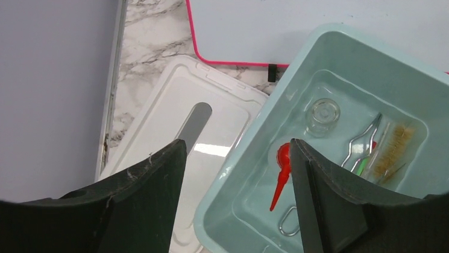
(1) In the camera image, which side of the teal bin at (346, 69) is the gripper on: left or right?
[1] left
[2] right
Solution: [1] left
(2) Where the teal bin at (346, 69) currently is, that's where the lid at (200, 109) should go; what's the move in the camera's left/right, up/down and forward/back directions?
[1] 22.0 cm to the left, 5.6 cm up and 8.5 cm back
[2] 22.0 cm to the left, 5.6 cm down and 8.5 cm back
[3] 22.0 cm to the right, 5.6 cm up and 8.5 cm back
[4] 22.0 cm to the right, 5.6 cm down and 8.5 cm back
Solution: [3] 22.0 cm to the right, 5.6 cm up and 8.5 cm back
